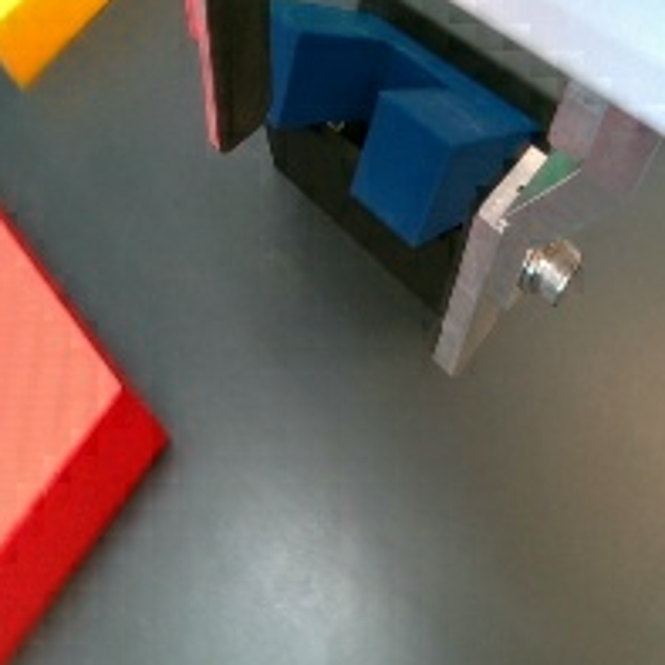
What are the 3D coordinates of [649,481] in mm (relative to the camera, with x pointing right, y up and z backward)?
(130, -46, -223)

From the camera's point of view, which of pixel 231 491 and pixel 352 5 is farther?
pixel 352 5

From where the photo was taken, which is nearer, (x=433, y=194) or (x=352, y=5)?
(x=433, y=194)

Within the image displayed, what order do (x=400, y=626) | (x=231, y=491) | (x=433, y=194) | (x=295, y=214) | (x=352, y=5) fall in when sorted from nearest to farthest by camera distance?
(x=433, y=194) → (x=400, y=626) → (x=231, y=491) → (x=295, y=214) → (x=352, y=5)

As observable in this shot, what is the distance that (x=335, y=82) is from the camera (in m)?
0.232

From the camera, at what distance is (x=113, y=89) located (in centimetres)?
33.2

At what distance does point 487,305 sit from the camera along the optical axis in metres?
0.121

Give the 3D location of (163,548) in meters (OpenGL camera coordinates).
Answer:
(-0.076, -0.073, -0.234)

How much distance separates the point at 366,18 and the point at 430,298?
112 millimetres

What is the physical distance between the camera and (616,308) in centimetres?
24.8

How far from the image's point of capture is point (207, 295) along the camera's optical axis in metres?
0.274

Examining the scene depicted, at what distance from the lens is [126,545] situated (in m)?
0.236

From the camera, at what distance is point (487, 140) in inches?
7.76

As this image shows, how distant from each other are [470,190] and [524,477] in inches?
3.71

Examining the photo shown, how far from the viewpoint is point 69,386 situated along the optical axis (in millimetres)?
205

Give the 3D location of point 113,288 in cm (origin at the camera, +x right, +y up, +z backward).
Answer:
(-12.0, 1.8, -28.2)

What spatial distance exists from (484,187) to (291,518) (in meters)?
0.133

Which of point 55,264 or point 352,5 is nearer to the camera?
point 55,264

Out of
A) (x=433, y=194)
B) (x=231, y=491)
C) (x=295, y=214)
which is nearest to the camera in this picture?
(x=433, y=194)

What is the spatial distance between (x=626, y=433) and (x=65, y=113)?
34.3cm

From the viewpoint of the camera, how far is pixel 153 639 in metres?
0.222

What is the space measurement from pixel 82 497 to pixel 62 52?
0.253 metres

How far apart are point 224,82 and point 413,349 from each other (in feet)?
0.499
